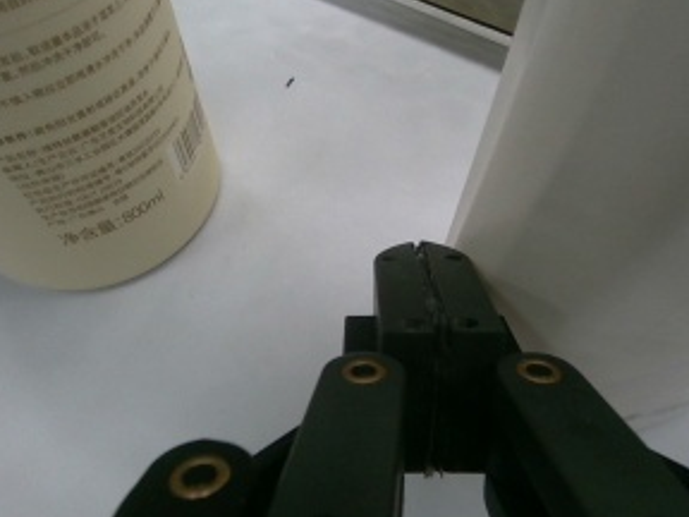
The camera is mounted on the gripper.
The camera sees the surface at (297, 22) at a depth of 9.0 inches.
Looking through the camera, the surface at (419, 326) is about 3.2 inches away.
The z-distance from the camera to the surface at (116, 314) is 6.1 inches.
The camera sees the surface at (367, 149) at a depth of 7.4 inches.
